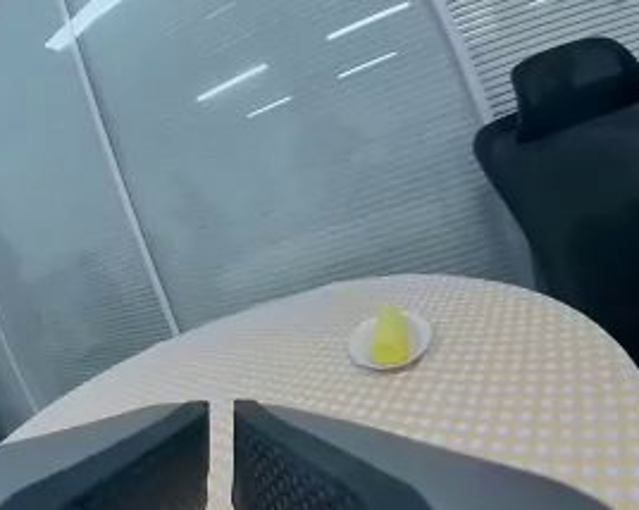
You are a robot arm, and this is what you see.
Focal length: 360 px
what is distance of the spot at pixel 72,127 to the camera 1.021 m
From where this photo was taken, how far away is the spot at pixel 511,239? 0.958 m
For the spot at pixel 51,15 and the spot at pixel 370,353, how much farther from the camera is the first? 0.403 m
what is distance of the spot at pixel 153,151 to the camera 1.014 m
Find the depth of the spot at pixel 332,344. 0.624 m
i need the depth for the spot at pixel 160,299 1.131 m
